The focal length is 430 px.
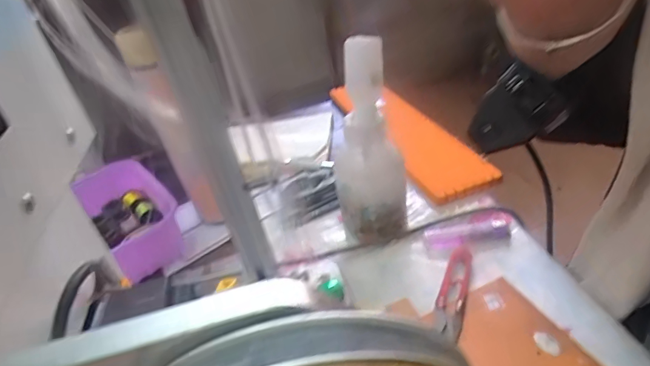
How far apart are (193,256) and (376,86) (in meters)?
0.262

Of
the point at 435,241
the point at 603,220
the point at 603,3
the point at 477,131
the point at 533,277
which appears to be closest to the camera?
the point at 603,3

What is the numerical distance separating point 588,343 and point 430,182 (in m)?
0.361

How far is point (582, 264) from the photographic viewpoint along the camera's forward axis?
0.358 m

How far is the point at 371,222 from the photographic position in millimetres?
418

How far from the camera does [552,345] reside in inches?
12.17

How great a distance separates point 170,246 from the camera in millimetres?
450

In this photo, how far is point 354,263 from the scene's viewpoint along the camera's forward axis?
1.330ft

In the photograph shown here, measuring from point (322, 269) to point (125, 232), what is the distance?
0.792 feet

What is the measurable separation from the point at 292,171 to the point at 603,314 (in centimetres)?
35.7

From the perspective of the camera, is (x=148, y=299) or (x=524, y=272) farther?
(x=524, y=272)

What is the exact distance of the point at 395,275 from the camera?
387mm

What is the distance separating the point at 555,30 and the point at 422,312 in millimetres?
231

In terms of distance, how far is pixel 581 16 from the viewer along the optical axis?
0.200m

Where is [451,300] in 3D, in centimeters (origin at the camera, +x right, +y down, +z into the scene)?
(10.3, 9.6, 35.3)

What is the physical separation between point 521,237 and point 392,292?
0.444 ft

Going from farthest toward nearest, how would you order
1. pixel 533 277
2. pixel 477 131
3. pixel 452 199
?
pixel 452 199 > pixel 533 277 > pixel 477 131

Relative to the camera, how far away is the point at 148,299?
24.7cm

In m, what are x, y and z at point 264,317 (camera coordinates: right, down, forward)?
(-0.017, 0.036, 0.117)

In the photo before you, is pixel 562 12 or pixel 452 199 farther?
pixel 452 199

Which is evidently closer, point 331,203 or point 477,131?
point 477,131

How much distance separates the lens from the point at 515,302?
1.135 ft

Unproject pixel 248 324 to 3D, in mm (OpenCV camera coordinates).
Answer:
(-21, 38, 117)
